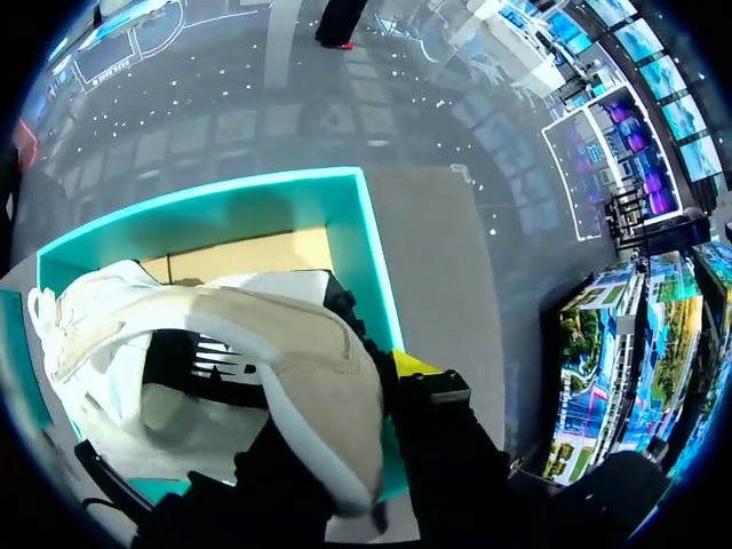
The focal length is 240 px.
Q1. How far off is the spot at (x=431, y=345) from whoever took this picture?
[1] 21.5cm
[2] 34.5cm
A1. 2

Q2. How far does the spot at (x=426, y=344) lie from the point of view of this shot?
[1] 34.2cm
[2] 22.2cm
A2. 1

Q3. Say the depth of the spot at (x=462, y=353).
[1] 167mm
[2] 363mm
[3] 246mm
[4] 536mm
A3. 2

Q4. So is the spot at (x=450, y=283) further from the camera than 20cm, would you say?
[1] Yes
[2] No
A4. 1

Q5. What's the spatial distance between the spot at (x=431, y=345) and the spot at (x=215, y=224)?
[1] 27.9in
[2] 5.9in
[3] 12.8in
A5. 3

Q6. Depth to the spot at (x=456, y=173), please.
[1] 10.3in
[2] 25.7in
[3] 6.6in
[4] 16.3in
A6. 4

